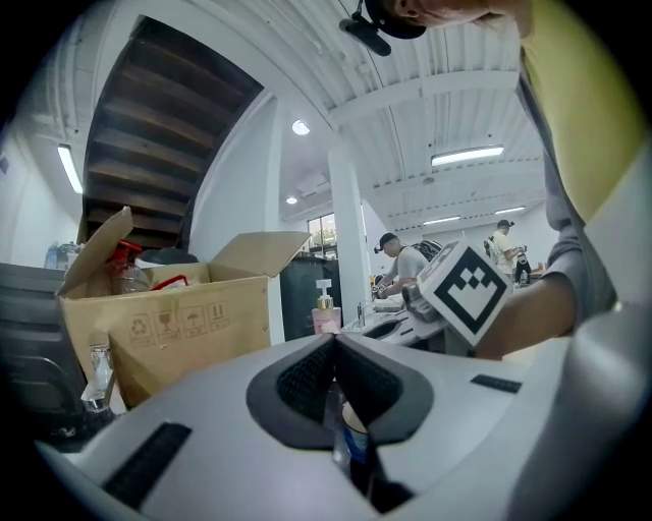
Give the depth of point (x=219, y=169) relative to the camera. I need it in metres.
1.311m
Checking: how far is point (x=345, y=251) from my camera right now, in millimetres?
1451mm
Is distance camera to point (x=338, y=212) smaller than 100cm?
No
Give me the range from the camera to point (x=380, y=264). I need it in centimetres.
565.8cm
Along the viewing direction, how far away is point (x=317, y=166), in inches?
168.7in
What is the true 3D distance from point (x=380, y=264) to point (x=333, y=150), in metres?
4.726m
